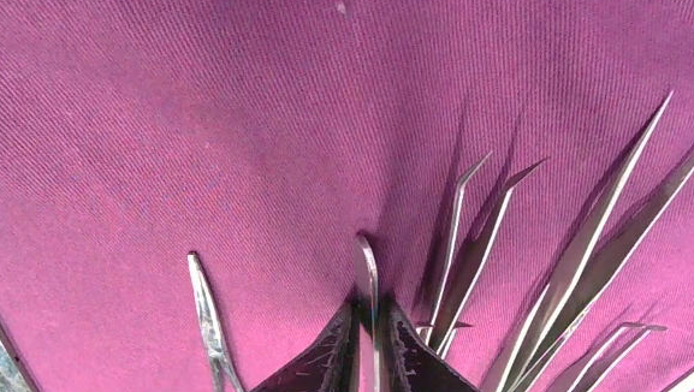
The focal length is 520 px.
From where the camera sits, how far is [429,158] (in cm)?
10.6

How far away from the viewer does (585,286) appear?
0.138 m

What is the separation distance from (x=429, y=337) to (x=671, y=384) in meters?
0.113

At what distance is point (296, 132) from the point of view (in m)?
0.101

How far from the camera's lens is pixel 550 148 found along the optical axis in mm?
106

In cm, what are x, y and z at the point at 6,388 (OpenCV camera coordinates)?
(-10.4, 5.9, 16.1)

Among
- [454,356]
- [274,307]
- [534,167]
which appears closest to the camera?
[534,167]

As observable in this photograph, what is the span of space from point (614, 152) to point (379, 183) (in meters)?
0.050

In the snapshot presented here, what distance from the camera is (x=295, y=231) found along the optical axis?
0.120 meters

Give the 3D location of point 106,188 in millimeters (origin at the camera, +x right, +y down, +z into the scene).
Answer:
(-48, -1, 108)

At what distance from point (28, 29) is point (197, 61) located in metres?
0.025

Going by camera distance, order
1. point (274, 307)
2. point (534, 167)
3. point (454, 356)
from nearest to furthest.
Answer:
point (534, 167), point (274, 307), point (454, 356)

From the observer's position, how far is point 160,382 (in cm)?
16.5

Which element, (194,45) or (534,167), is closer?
(194,45)

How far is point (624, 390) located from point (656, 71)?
14.7 cm

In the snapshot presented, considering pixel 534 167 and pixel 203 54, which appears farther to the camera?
pixel 534 167

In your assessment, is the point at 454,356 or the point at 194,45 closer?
the point at 194,45

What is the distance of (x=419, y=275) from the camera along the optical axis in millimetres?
133

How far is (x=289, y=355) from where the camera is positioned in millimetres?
158

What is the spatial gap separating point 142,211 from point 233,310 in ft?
0.134

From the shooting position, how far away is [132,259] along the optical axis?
0.124 m

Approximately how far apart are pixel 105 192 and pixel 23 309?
0.051 meters

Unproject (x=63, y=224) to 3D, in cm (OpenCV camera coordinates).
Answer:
(-6.0, 0.6, 11.5)
